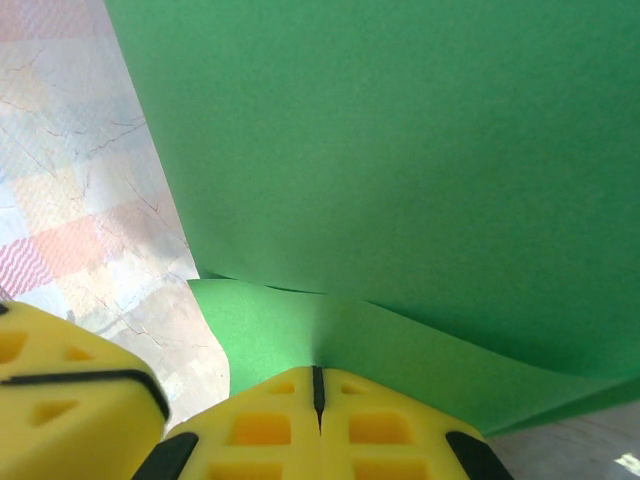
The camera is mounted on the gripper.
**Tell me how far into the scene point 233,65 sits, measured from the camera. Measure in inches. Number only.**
2.7

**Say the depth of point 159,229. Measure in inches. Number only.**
4.7

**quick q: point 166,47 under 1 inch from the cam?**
no

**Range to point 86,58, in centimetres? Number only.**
10.6

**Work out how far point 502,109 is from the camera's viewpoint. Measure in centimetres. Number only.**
4.4

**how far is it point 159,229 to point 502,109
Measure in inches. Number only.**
4.1

